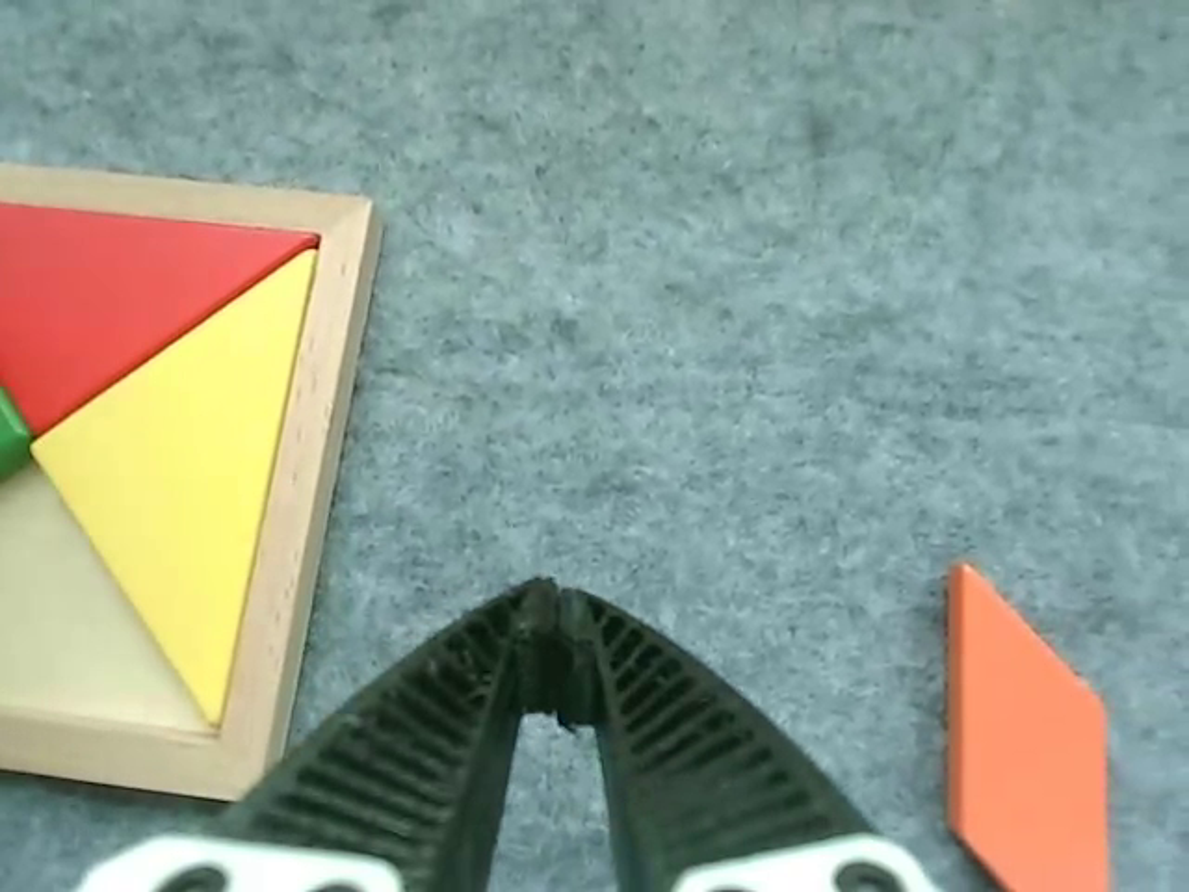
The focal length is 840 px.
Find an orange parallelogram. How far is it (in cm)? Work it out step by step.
Pixel: (1026, 734)
Edge pixels: (948, 727), (1106, 727)
Size in pixels = 1106 - 948 = 158 px
True size: about 2.7 cm
Depth = focal length * true size / size in pixels = 840 * 2.7 / 158 = 14.4 cm
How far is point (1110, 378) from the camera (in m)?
0.171
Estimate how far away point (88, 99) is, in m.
0.191
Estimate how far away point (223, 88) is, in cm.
19.0
